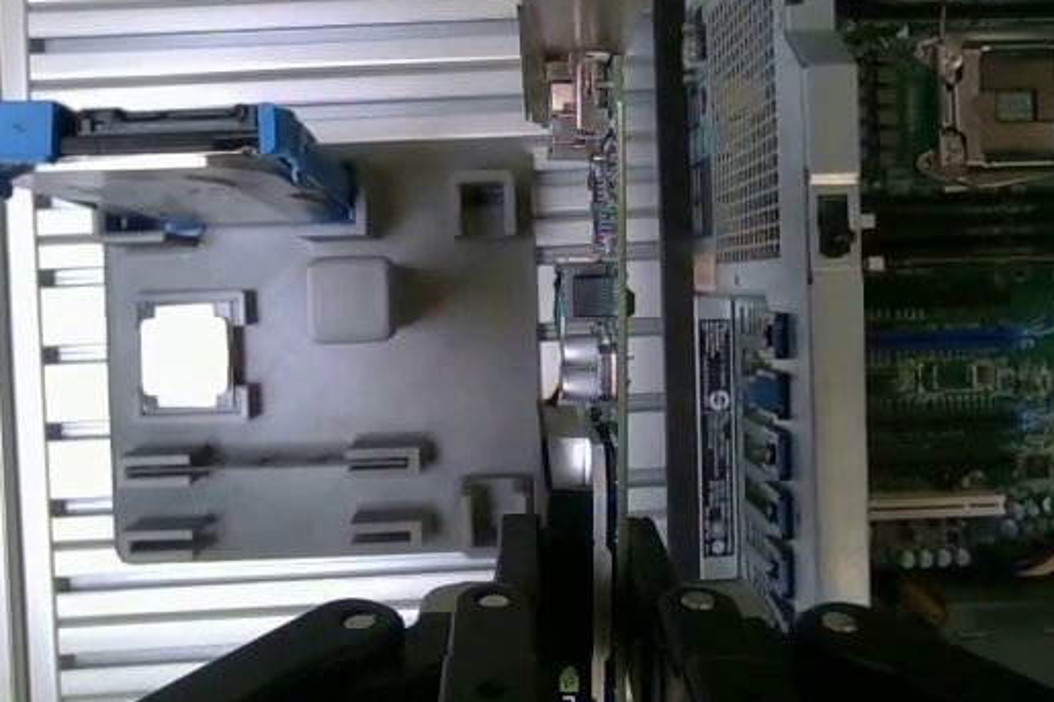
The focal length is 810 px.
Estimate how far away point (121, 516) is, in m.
0.405
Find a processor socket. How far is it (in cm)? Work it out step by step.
Pixel: (1018, 91)
Opposite edges: (1014, 34), (1016, 184)
Size in pixels = sqrt((1016 - 1014)^2 + (184 - 34)^2) = 150 px
Physical size ≈ 7.4 cm
Depth = focal length * physical size / size in pixels = 810 * 7.4 / 150 = 40.0 cm
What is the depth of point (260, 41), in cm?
41.4
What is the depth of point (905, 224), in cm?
39.7
